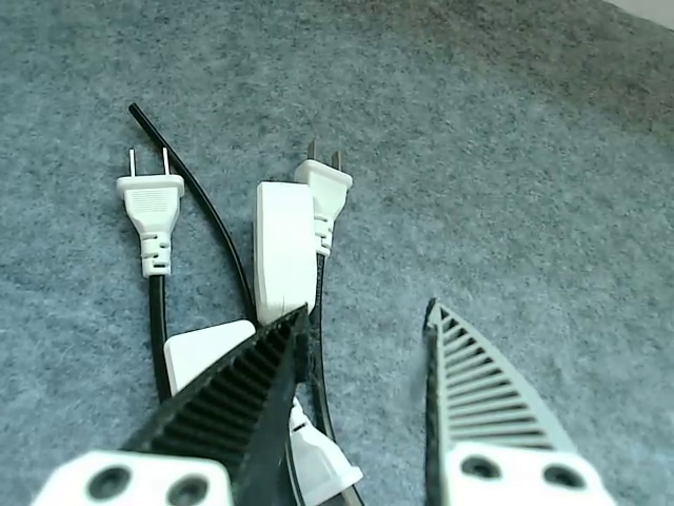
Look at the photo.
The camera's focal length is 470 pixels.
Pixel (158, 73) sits 21.7 cm from the camera.
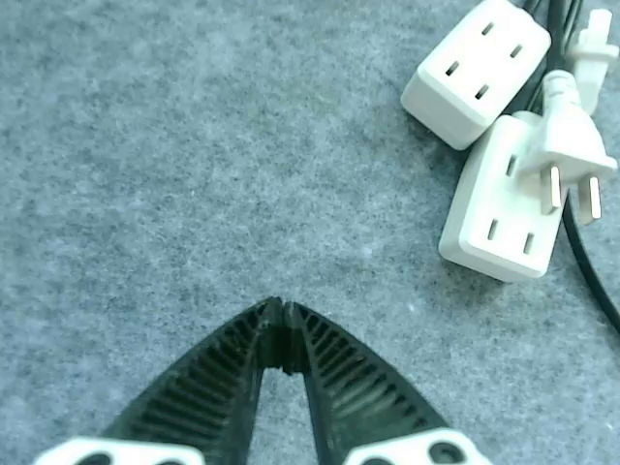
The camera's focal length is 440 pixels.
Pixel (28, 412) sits 13.0 cm from the camera.
